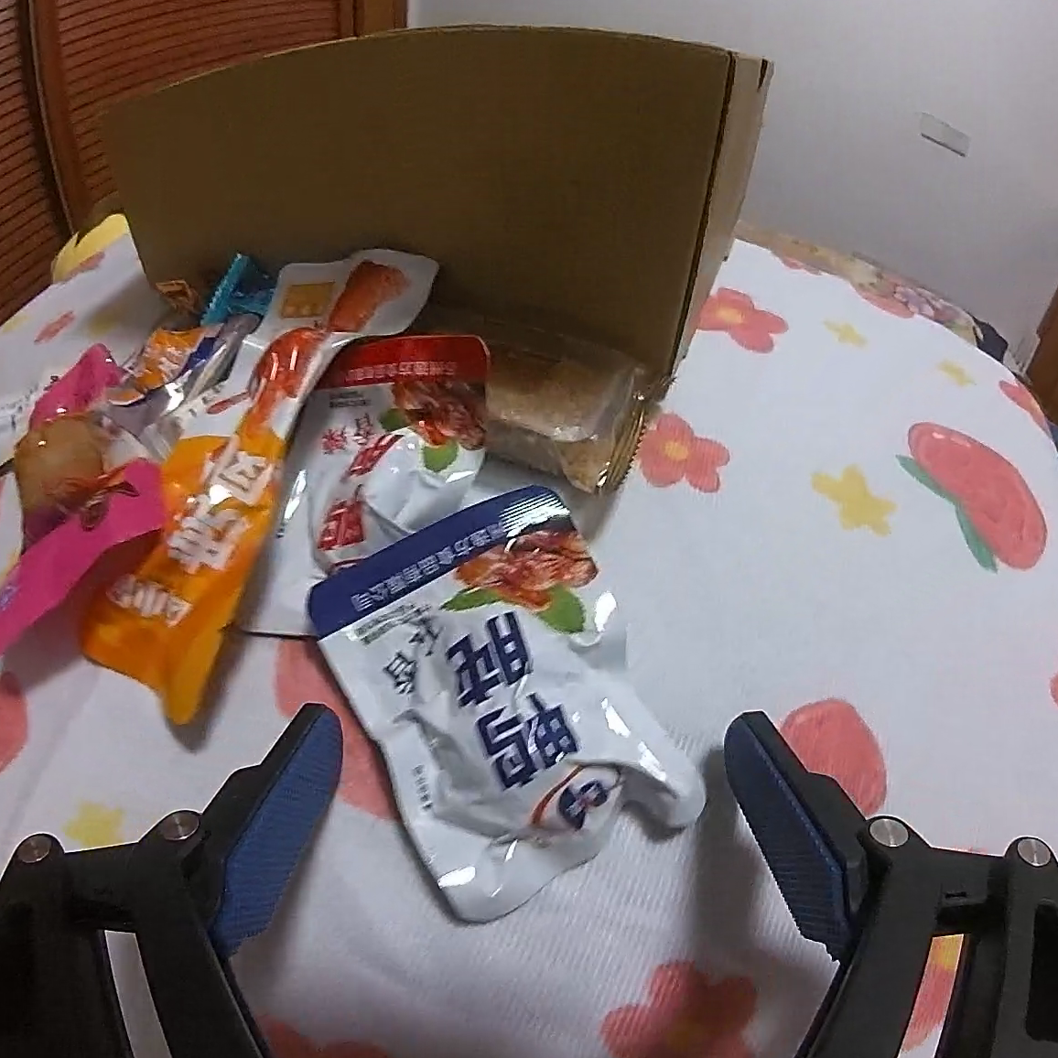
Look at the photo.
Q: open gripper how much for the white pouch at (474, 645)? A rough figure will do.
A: Something like 59 mm.
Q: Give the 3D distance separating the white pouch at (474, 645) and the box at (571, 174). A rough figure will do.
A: Approximately 135 mm.
